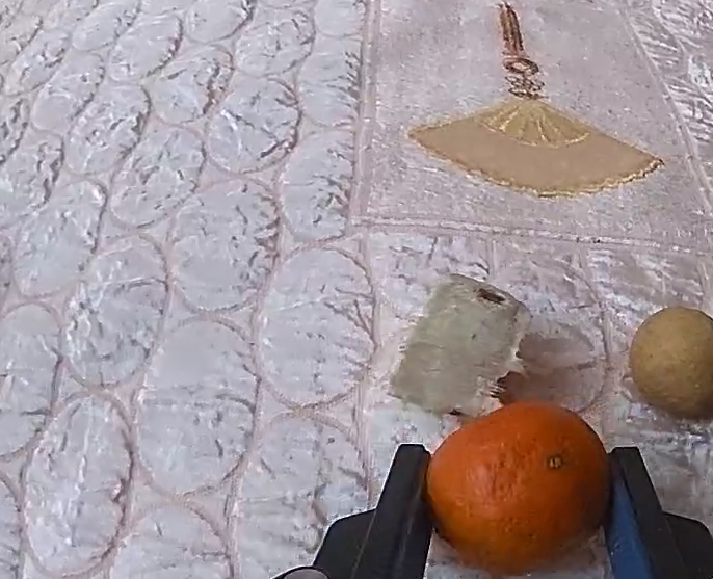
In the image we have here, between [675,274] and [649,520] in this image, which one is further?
[675,274]

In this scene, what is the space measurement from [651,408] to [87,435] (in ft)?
0.438

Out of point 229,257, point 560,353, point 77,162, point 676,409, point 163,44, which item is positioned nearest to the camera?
point 676,409

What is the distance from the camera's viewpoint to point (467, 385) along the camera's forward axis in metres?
0.121

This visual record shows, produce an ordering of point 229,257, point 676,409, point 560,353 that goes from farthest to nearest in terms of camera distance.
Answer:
point 229,257
point 560,353
point 676,409

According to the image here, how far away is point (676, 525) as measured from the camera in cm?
8.5

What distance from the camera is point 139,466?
0.451ft

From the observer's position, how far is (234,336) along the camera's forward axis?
0.155 meters

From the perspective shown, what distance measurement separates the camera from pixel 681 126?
0.188 metres

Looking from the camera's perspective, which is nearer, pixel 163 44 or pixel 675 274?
pixel 675 274

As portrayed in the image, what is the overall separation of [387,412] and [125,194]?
105 mm

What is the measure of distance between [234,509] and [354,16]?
182 millimetres

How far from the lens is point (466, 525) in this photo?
97 millimetres

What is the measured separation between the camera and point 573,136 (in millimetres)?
186

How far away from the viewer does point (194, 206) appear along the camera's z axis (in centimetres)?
17.9

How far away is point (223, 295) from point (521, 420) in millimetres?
88

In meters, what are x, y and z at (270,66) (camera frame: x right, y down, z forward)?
(-0.033, -0.078, 0.216)

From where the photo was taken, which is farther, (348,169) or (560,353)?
(348,169)

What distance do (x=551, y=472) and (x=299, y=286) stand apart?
85 mm

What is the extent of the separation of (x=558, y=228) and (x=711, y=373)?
0.061m

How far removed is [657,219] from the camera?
166 mm

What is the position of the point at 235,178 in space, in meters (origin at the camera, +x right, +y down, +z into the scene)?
(-0.037, -0.032, 0.186)

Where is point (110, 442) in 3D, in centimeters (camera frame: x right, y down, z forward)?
(-5.9, 3.4, 14.1)
